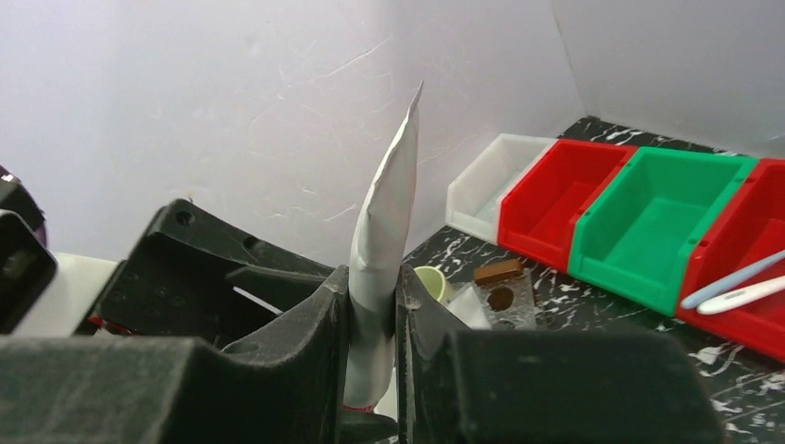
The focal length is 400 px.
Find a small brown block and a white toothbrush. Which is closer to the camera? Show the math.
Small brown block: pixel (505, 270), depth ≈ 47.6 cm
White toothbrush: pixel (737, 298), depth ≈ 35.1 cm
Depths: 35.1 < 47.6
Closer to the camera: white toothbrush
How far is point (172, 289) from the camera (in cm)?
18.1
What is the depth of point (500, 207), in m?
0.570
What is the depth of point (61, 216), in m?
0.526
